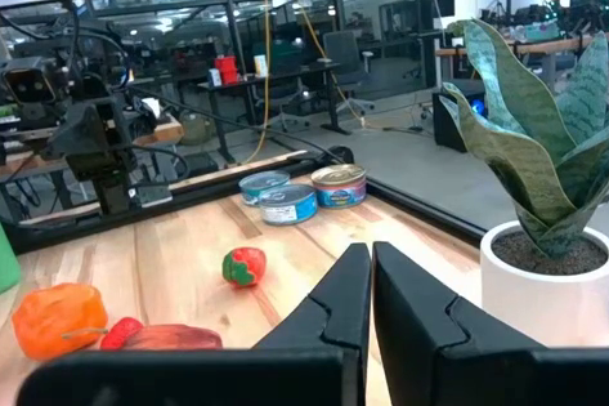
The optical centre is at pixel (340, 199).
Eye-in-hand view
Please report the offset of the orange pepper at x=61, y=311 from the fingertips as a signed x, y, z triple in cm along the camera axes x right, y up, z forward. (-25.7, -8.5, 26.1)
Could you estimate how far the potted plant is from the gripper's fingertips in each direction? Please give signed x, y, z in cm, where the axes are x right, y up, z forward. (12.7, 4.9, 15.0)
